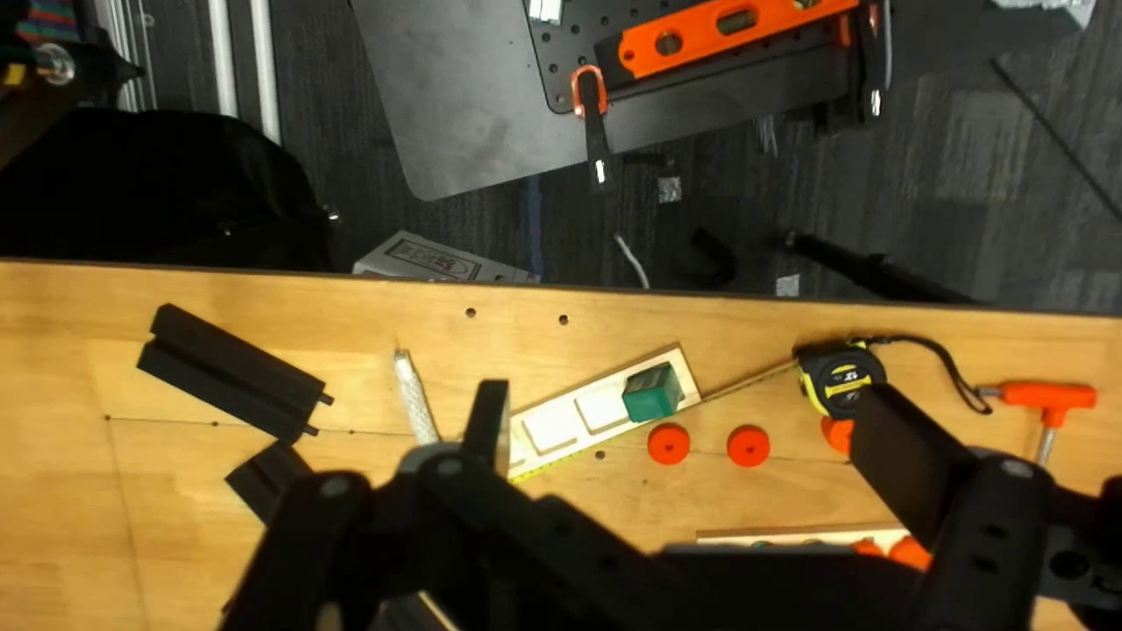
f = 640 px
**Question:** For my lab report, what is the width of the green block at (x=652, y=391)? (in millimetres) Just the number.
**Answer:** 50

